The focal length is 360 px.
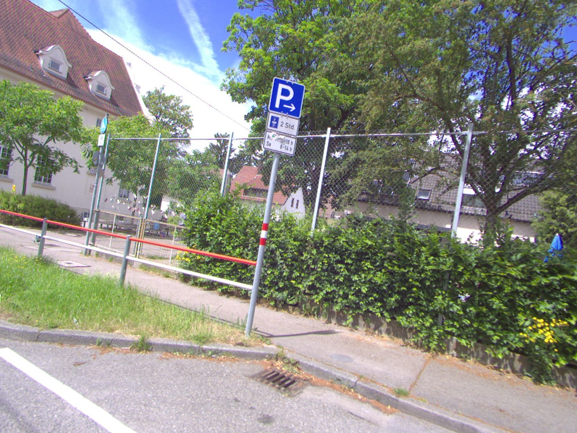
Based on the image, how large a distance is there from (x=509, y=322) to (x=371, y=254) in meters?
2.05

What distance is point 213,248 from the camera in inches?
287

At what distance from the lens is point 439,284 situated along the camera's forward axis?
525 cm

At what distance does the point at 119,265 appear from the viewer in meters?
8.77

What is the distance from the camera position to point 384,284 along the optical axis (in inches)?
218

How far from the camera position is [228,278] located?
700 centimetres

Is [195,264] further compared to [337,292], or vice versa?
[195,264]

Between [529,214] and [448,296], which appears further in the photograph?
[529,214]

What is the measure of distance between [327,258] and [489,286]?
7.99 feet

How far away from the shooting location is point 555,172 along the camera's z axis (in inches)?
207

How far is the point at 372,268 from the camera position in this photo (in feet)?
18.7

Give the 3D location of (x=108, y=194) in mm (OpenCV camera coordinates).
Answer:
(-16016, -1888, 31519)

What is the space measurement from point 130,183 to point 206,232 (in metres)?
13.4

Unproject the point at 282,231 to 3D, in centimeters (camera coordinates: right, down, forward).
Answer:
(-12, 28, 681)

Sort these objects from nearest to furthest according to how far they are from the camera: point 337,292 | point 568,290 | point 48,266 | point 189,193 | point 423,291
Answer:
point 568,290
point 423,291
point 337,292
point 48,266
point 189,193

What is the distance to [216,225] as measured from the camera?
762cm

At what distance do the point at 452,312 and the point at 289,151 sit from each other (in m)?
3.20

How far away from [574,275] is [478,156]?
7.49 ft

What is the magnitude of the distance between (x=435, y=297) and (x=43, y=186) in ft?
97.4

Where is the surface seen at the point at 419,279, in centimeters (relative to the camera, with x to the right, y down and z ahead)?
(197, 91, 535)

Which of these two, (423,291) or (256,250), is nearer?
(423,291)

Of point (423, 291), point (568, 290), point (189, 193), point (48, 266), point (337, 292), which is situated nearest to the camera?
point (568, 290)

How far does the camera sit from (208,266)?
24.1ft
